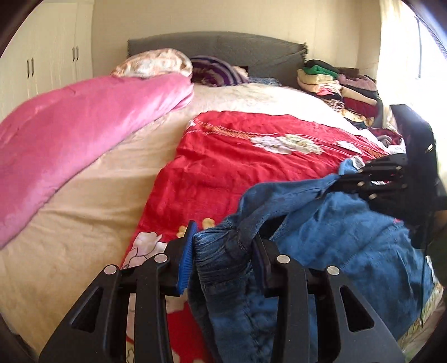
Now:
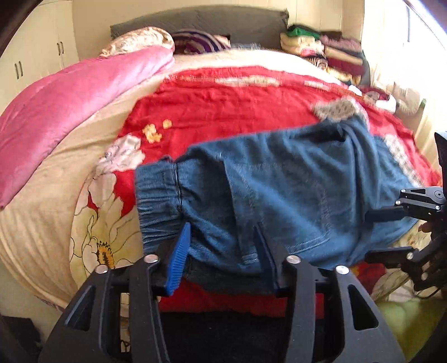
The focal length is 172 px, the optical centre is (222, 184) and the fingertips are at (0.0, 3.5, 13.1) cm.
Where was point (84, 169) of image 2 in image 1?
[96, 266]
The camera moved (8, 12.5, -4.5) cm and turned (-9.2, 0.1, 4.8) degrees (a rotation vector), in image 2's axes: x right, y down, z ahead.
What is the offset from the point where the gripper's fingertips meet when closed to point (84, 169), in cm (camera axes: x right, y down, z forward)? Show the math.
In image 1: (96, 266)
Lens distortion: too large to triangulate
Depth by eye ~ 22.8 cm
Right of the camera ~ -24.1 cm
Down from the camera ~ -2.6 cm
Offset = (right, down, depth) - fingertips = (-24.1, -2.6, 22.8) - (0.0, 3.5, 13.1) = (-24.1, -6.1, 9.7) cm
Between the fingers? no
